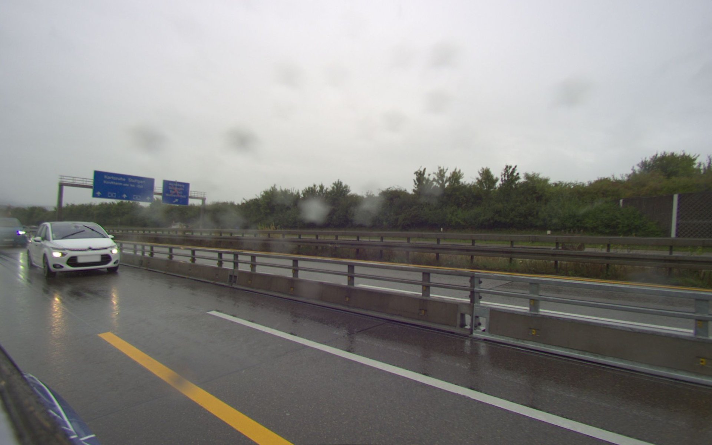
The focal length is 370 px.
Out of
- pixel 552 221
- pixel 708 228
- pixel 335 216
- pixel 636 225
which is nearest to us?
pixel 708 228

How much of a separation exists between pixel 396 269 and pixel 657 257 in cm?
699

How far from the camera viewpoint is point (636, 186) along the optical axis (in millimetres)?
33730

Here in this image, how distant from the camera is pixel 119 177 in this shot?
61.5 m

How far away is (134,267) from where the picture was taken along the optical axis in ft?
43.6

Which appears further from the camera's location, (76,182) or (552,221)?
(76,182)

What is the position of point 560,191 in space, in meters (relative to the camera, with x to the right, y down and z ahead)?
(20.71, -2.89, 36.53)

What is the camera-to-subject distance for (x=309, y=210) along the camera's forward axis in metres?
56.6

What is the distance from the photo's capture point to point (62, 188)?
184 feet

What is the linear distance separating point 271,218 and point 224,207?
16.1 metres

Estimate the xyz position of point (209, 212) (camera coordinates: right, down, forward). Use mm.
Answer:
(-29146, -1751, 76296)

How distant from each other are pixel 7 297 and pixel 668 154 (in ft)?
161

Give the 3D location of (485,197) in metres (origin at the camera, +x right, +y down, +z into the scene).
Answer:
(14.60, -2.50, 39.97)

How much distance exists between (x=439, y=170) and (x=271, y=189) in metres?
31.9

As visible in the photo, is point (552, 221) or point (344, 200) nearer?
point (552, 221)

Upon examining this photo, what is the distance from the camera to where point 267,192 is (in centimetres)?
6469

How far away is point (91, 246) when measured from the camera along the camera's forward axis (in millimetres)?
11832

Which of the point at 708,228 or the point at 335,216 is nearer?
the point at 708,228

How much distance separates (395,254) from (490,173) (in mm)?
27340

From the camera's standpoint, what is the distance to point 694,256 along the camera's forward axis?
932 cm

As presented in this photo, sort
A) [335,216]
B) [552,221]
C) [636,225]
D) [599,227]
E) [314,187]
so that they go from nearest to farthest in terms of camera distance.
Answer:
1. [636,225]
2. [599,227]
3. [552,221]
4. [335,216]
5. [314,187]

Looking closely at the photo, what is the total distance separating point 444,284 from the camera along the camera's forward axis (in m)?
9.10

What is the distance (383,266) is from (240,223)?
5630 cm
